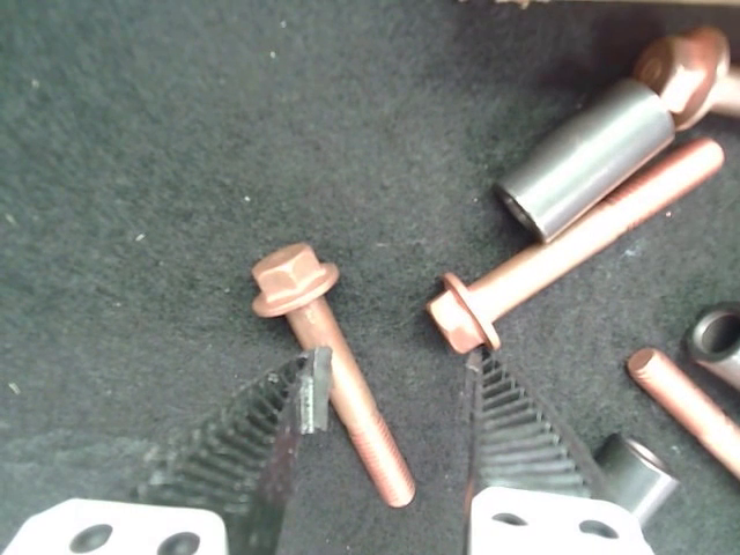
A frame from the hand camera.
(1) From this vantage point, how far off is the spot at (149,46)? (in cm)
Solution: 10.6 cm
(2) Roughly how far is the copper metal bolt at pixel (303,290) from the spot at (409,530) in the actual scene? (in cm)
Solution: 7.6 cm
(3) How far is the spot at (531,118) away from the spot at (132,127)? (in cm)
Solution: 8.5 cm
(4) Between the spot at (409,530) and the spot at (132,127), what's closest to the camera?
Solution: The spot at (132,127)
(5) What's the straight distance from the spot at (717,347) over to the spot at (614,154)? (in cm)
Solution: 5.9 cm
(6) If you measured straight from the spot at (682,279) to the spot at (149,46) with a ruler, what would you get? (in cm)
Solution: 12.9 cm
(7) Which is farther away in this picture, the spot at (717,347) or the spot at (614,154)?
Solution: The spot at (717,347)
